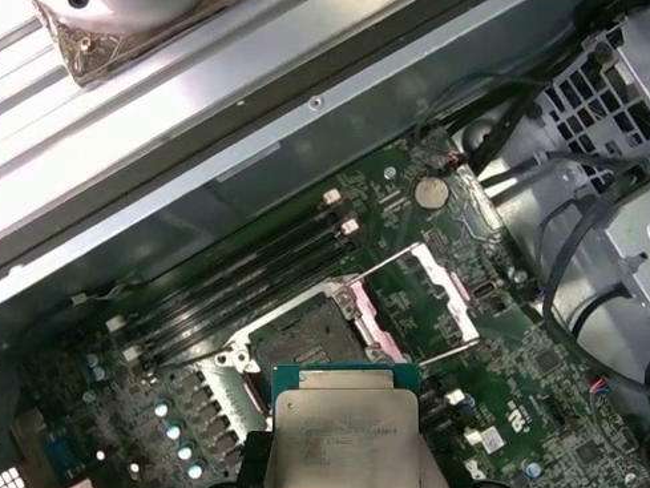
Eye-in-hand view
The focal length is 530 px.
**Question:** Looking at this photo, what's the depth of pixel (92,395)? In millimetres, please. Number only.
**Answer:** 313

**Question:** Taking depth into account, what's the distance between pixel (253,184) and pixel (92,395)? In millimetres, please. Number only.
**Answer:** 170

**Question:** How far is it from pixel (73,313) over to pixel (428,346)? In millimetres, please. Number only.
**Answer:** 207

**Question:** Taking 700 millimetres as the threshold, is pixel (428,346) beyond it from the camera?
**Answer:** No.

